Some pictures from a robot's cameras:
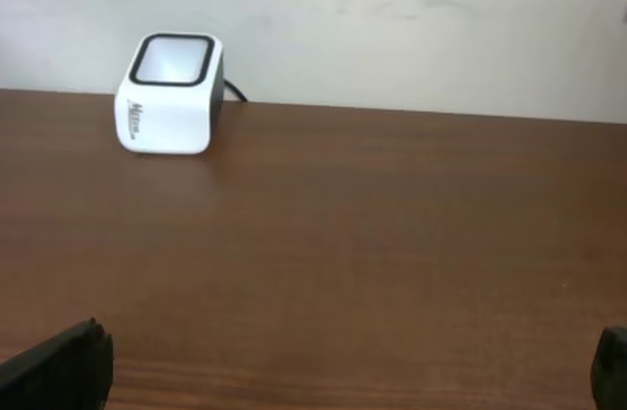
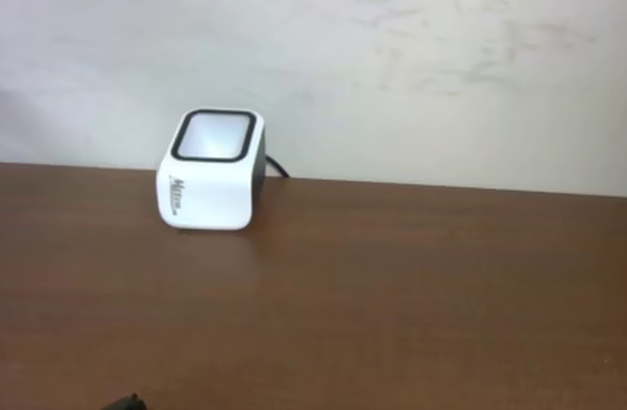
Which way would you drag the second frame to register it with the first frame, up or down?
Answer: up
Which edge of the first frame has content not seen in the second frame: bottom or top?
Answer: bottom
